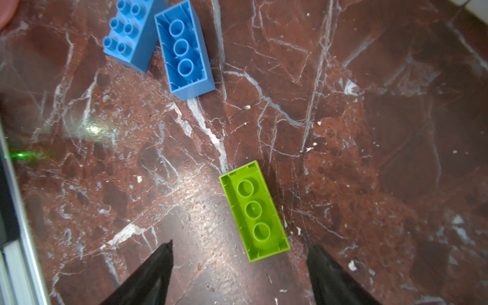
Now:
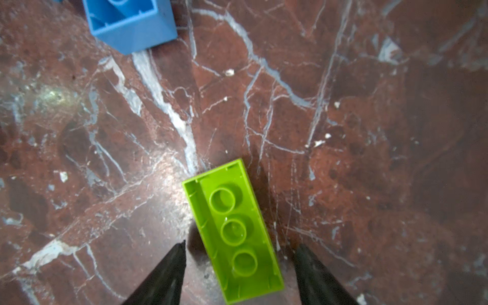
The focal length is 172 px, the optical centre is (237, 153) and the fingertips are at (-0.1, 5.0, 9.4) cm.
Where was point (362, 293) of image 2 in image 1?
[351, 260]
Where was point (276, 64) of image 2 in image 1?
[277, 100]
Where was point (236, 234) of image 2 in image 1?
[255, 212]
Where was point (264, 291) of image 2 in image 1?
[275, 251]
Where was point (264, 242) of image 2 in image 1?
[274, 215]
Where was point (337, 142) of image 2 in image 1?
[321, 147]
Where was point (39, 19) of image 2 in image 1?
[132, 83]
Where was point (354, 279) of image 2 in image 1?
[344, 249]
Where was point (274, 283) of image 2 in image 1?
[283, 246]
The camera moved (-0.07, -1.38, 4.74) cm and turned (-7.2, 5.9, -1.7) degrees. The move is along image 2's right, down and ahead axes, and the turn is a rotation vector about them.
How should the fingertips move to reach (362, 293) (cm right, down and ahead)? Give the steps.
Same point in image 1: (351, 260)
Lens distortion: small
Without the rotation = (351, 260) rotated by (7.2, -5.9, 1.7) degrees = (318, 230)
Disparity in y = 230 − 293 = -63 px
Pixels from centre = 230 − 153 = 77 px
Depth = (focal length × move down − pixels from centre × move ahead) ÷ disparity = (172 × (-1.38) − 77 × 4.74) ÷ (-63) = (-237.36 − 364.98) ÷ (-63) = -602.34 ÷ (-63) = 9.6 cm
Right of the camera ≈ 7.0 cm
Down from the camera ≈ 7.3 cm
Offset = (right, down, depth) − fingertips = (7.0, 7.3, 9.6) − (-0.1, 5.0, 9.4) = (7.1, 2.3, 0.2) cm
Would the fingertips close on that exact spot? no
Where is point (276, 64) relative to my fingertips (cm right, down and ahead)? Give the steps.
Same point in image 1: (277, 100)
Lens distortion: small
Without the rotation = (277, 100) rotated by (7.2, -5.9, 1.7) degrees = (262, 78)
Disparity in x = 262 − 276 = -14 px
Pixels from centre = 262 − 237 = 25 px
Depth = (focal length × move right − pixels from centre × move ahead) ÷ disparity = (172 × (-0.07) − 25 × 4.74) ÷ (-14) = (-12.04 − 118.5) ÷ (-14) = -130.54 ÷ (-14) = 9.3 cm
Right of the camera ≈ 2.1 cm
Down from the camera ≈ -4.5 cm
Offset = (right, down, depth) − fingertips = (2.1, -4.5, 9.3) − (-0.1, 5.0, 9.4) = (2.2, -9.5, -0.1) cm
Would the fingertips close on that exact spot? no
